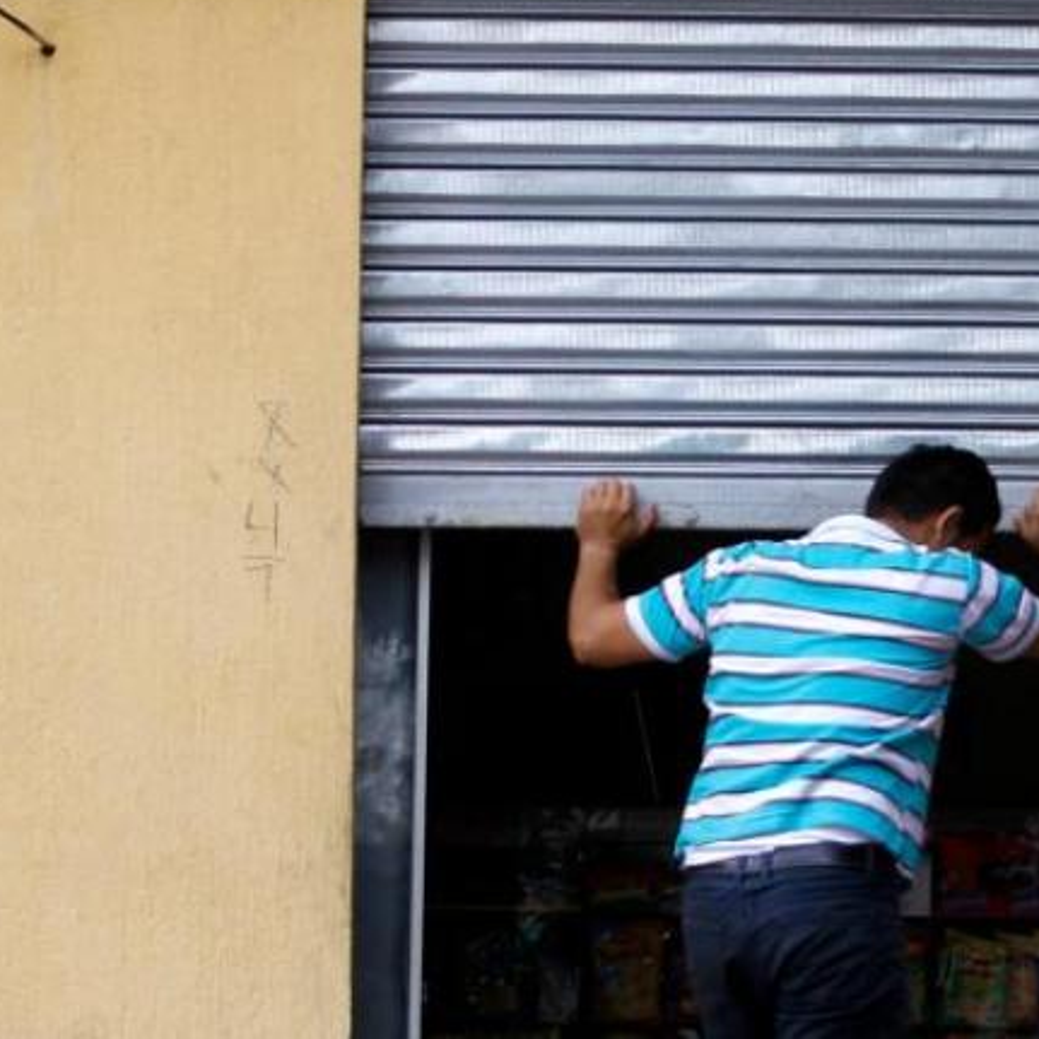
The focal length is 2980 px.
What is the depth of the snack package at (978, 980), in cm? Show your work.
Edge pixels: (974, 933), (974, 1029)
True span ≈ 24.8 cm
Apparent span = 1029 - 933 = 96 px
Distance from the camera = focal length · true span / apparent span = 2980 · 24.8 / 96 = 769.8 cm
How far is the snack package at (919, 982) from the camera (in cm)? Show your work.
Edge pixels: (917, 923), (917, 1029)
True span ≈ 27.2 cm
Apparent span = 1029 - 923 = 106 px
Distance from the camera = focal length · true span / apparent span = 2980 · 27.2 / 106 = 764.7 cm
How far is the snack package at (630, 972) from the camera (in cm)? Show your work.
Edge pixels: (632, 920), (632, 1023)
True span ≈ 26.8 cm
Apparent span = 1023 - 920 = 103 px
Distance from the camera = focal length · true span / apparent span = 2980 · 26.8 / 103 = 775.4 cm
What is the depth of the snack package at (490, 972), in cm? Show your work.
Edge pixels: (495, 925), (495, 1020)
True span ≈ 24.2 cm
Apparent span = 1020 - 925 = 95 px
Distance from the camera = focal length · true span / apparent span = 2980 · 24.2 / 95 = 759.1 cm
